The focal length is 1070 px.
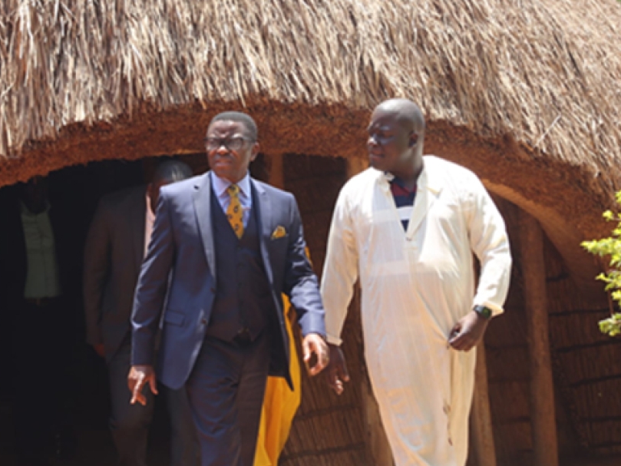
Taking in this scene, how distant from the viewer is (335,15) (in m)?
5.14

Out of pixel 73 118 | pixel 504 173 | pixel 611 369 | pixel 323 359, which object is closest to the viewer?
pixel 323 359

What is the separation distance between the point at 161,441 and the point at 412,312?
4607 mm

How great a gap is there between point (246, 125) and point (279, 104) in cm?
110

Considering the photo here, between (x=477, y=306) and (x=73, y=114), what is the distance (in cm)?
201

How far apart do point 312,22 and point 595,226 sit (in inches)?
81.0

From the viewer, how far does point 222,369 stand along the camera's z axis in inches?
145

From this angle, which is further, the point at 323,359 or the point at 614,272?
the point at 614,272

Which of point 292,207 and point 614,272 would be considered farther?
point 614,272

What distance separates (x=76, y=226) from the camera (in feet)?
27.1

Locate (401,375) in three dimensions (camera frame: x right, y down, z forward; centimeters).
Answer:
(31, 48, 365)

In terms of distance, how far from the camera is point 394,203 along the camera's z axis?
3.78m

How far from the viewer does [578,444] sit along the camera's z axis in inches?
286

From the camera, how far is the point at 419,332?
3.64 meters

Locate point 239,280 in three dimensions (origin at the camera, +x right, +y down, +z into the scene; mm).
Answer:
(-247, 166, 3735)

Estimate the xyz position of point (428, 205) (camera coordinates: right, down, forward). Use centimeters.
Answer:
(41, -10, 376)

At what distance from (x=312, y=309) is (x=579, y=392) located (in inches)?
159

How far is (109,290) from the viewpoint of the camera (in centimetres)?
497

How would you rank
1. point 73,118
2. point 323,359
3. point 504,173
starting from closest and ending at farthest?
point 323,359 → point 73,118 → point 504,173

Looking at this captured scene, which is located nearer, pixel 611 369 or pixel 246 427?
pixel 246 427

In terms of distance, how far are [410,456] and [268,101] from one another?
6.28ft

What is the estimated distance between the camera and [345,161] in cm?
620

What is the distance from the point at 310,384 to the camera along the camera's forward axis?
626 cm
